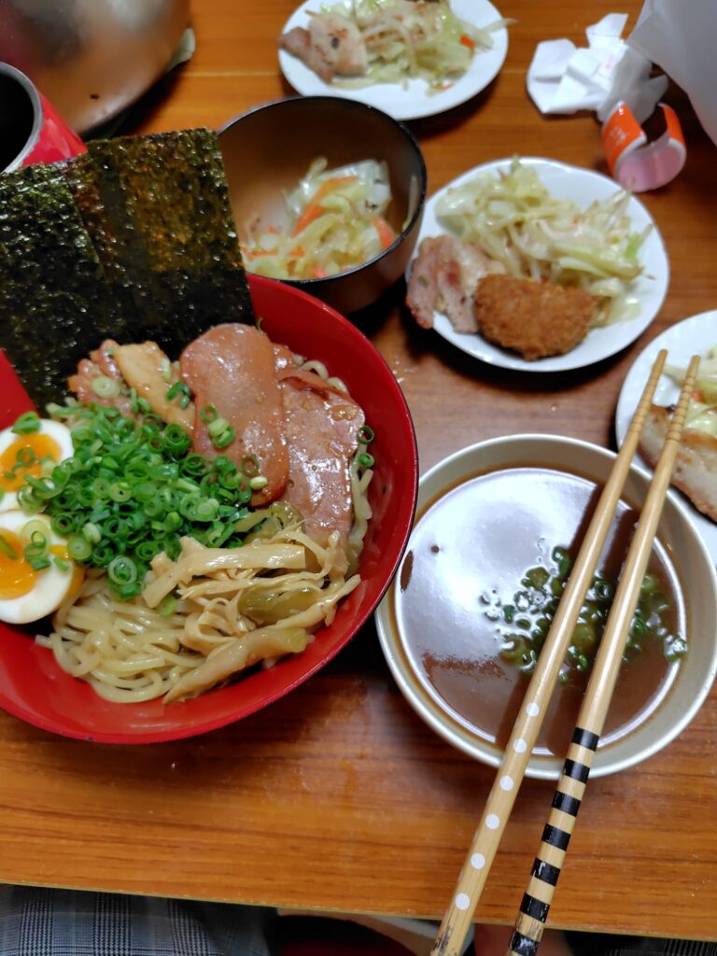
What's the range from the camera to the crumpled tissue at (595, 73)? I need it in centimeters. 63.1
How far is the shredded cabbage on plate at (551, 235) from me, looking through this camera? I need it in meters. 0.569
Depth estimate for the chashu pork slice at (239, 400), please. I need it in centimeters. 48.5
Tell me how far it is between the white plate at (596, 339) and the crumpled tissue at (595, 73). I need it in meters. 0.209
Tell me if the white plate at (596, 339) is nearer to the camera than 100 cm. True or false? true
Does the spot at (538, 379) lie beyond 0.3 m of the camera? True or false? true
